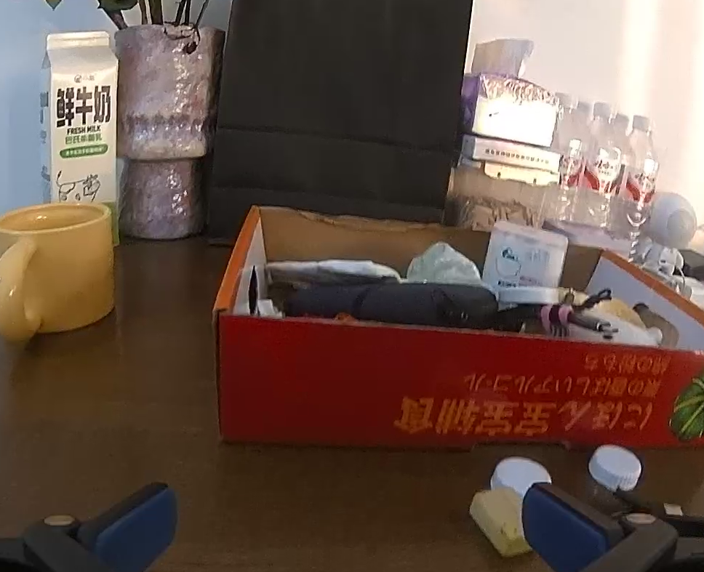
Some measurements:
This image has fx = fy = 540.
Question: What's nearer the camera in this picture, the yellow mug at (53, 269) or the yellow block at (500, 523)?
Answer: yellow block

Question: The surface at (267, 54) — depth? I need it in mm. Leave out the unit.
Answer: 542

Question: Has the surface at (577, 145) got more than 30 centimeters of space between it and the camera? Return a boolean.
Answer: true

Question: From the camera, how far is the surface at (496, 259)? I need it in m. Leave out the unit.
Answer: 0.444

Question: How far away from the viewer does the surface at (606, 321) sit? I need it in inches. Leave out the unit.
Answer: 12.4

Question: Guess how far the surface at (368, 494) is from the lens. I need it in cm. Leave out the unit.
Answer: 23.9

